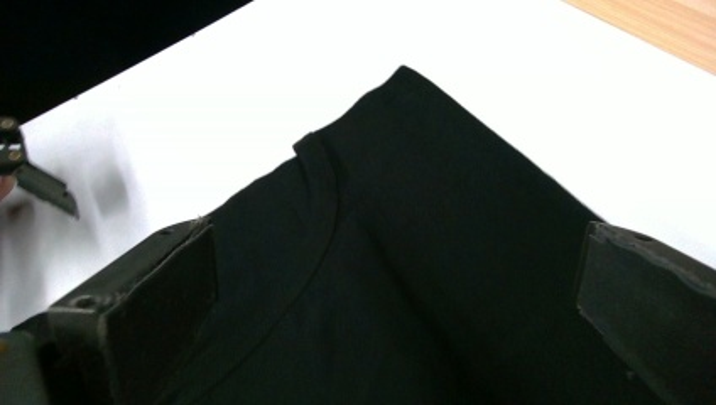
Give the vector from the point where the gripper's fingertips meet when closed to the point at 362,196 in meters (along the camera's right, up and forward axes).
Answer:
(-0.006, 0.013, 0.111)

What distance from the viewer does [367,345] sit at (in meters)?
0.180

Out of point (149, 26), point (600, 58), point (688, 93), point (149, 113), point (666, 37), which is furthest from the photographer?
point (149, 26)

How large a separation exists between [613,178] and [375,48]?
0.630ft

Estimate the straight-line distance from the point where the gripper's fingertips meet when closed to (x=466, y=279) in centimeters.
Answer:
9.1

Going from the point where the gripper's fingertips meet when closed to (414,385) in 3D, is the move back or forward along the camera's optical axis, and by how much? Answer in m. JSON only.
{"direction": "forward", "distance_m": 0.054}

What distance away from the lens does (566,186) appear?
0.202 metres

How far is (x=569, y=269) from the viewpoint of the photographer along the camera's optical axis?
17.7cm

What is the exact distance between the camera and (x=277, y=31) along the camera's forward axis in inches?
13.13

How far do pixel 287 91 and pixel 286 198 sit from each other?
0.101 meters

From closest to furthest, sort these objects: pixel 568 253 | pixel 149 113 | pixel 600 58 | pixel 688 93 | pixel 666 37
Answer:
pixel 568 253 < pixel 688 93 < pixel 600 58 < pixel 666 37 < pixel 149 113

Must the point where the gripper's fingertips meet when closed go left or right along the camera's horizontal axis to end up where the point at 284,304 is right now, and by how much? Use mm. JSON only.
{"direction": "left", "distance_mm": 48}

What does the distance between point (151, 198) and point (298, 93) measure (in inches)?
5.24

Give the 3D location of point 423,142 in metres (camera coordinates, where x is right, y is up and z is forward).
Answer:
(0.042, 0.039, 0.234)

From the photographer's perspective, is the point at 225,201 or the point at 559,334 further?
the point at 225,201

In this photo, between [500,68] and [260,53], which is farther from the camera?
[260,53]

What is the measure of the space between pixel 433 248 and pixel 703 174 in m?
0.145

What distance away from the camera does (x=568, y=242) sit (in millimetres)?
183

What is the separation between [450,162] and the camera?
22.1cm

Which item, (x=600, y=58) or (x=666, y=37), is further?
(x=666, y=37)

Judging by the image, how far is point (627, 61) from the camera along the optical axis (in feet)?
0.768

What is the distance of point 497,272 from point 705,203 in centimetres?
10.9

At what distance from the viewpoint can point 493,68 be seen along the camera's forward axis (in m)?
0.255

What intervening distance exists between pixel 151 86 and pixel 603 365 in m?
0.386

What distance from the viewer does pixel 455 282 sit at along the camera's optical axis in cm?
18.5

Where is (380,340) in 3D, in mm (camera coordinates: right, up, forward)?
(12, -67, 180)

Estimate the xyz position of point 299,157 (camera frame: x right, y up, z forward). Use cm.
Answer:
(-3.9, 3.2, 25.0)
